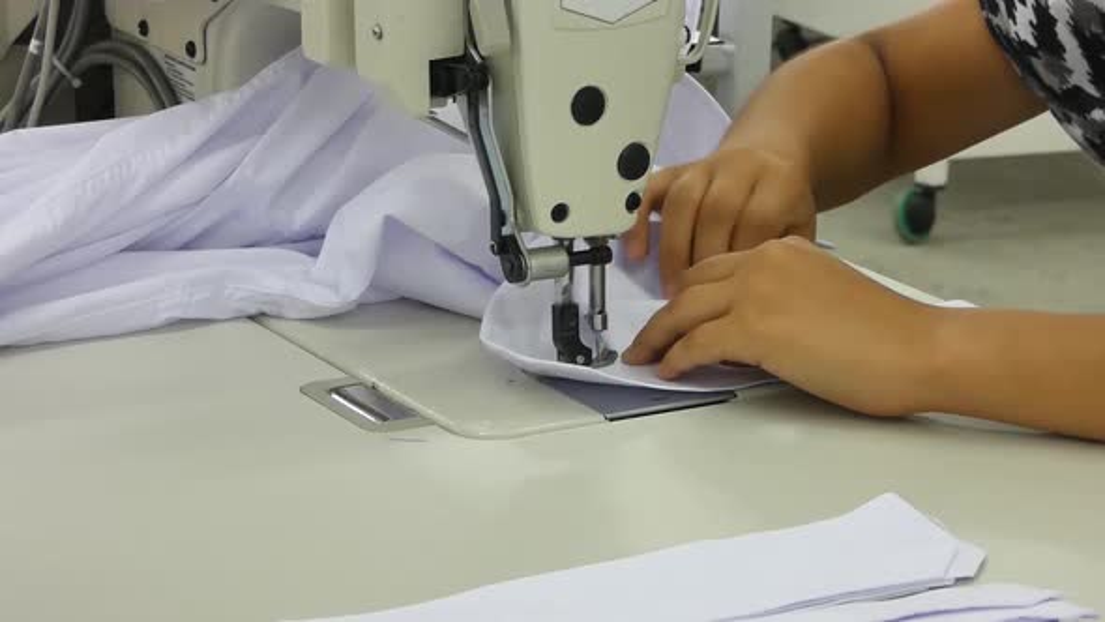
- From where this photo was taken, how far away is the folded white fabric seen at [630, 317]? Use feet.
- 4.2 ft
